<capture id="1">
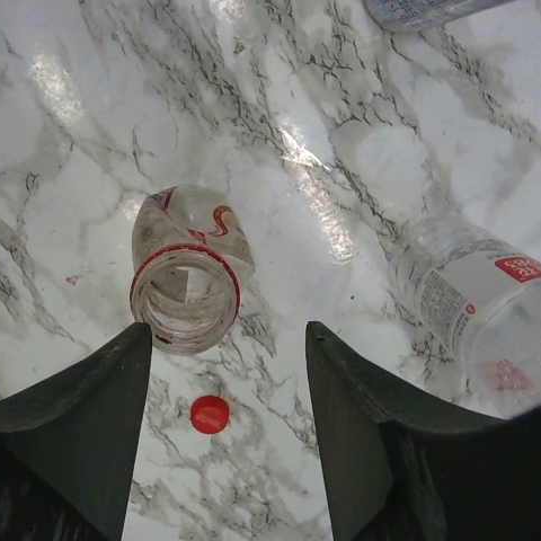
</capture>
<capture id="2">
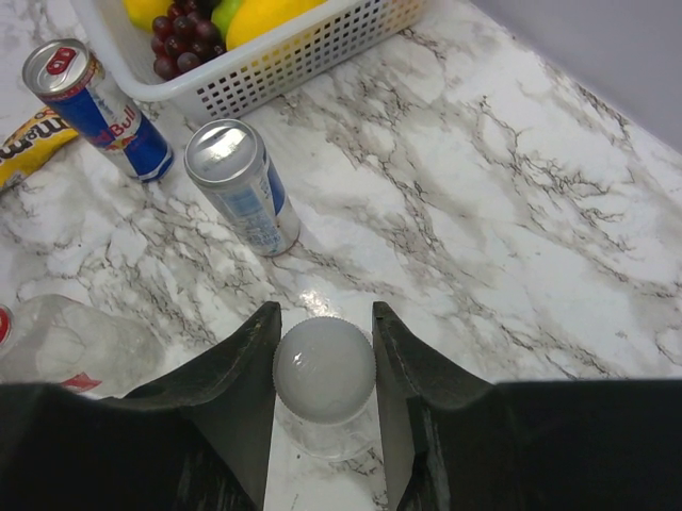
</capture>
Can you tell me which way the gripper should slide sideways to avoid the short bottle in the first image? Left
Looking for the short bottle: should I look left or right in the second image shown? Left
